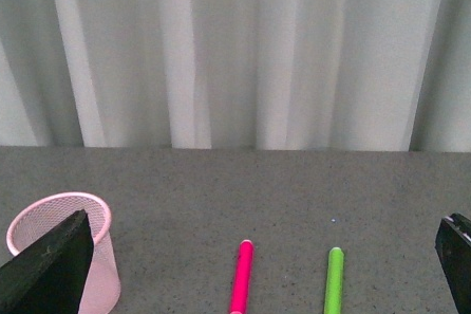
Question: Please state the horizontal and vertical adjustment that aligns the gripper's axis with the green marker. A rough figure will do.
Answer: right: 11 cm / down: 27 cm

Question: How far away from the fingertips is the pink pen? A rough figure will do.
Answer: 35 cm

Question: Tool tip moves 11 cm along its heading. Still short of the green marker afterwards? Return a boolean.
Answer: true

